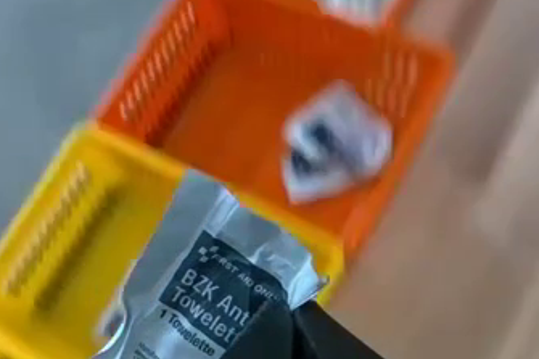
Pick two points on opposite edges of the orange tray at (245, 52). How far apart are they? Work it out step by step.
True size ≈ 15.0 cm
Opposite edges: (157, 25), (409, 158)
Size in the image = √((409 - 157)² + (158 - 25)²) = 285 px
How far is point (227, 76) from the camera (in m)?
0.33
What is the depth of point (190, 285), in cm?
11.4
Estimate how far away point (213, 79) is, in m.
0.33
